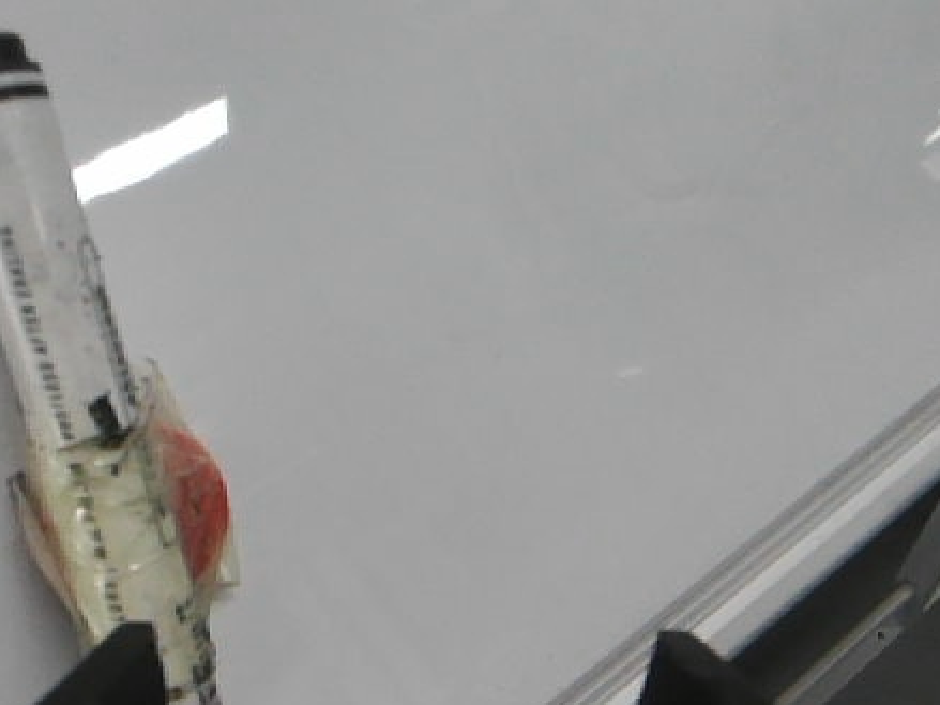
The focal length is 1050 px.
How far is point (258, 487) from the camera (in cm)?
18.3
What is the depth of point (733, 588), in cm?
23.9
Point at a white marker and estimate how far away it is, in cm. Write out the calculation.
Position in the image: (99, 523)
Edges: (21, 506), (171, 472)
Size in pixels = √((171 - 21)² + (506 - 472)²) = 154 px
Real size ≈ 2.4 cm
Depth = focal length · real size / size in pixels = 1050 · 2.4 / 154 = 16.4 cm
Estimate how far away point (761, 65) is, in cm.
22.6
